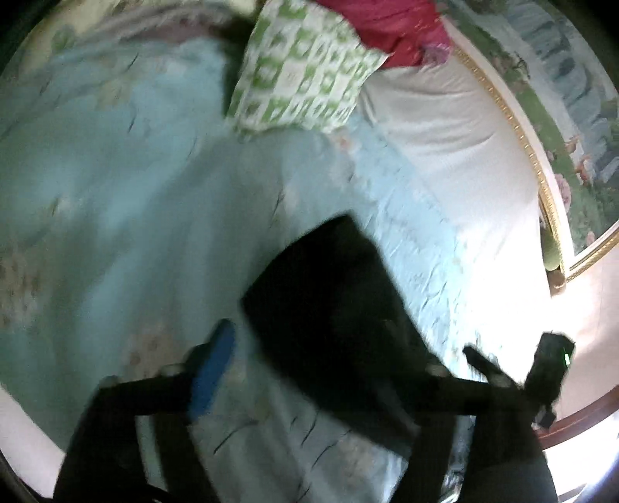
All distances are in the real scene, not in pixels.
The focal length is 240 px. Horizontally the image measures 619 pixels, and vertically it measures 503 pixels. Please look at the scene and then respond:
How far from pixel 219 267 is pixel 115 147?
0.117m

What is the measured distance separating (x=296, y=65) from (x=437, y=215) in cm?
52.8

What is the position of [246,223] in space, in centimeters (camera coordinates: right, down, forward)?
(-5.2, -3.0, 20.3)

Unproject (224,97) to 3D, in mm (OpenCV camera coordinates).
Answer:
(-104, -205, 243)

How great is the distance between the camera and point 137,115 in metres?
0.113

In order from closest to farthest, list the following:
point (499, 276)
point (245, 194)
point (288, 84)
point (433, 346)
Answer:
point (245, 194) < point (288, 84) < point (433, 346) < point (499, 276)

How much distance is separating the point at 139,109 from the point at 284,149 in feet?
0.683

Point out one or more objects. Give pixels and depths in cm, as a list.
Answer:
- pale blue floral bedsheet [116, 186]: 11.1 cm
- white sheet [445, 128]: 47.0 cm

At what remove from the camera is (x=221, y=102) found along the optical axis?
0.790ft

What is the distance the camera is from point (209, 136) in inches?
8.40

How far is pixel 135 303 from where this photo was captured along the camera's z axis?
0.118m

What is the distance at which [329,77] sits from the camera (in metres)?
0.298

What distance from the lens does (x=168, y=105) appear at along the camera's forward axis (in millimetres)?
142

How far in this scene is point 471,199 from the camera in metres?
0.548

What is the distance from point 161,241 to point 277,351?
0.116 meters

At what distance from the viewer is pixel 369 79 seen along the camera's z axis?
483mm

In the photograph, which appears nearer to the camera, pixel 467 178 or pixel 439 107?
pixel 439 107
